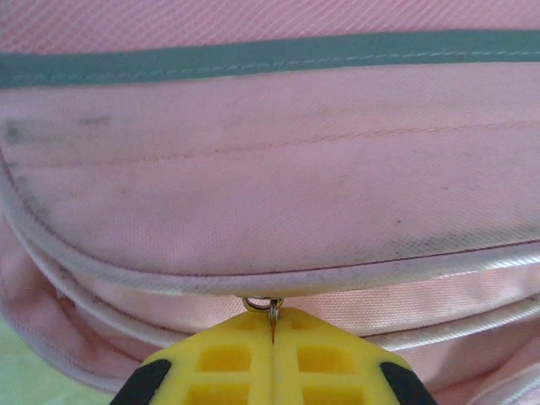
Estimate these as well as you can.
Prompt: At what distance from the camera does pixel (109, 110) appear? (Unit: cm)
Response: 9.8

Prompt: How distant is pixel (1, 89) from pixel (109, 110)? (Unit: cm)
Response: 3.0

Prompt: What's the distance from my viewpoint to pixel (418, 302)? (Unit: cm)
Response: 10.3

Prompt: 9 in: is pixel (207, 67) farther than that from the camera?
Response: No

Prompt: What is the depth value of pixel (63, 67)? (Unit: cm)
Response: 9.7

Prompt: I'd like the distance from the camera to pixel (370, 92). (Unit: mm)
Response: 102

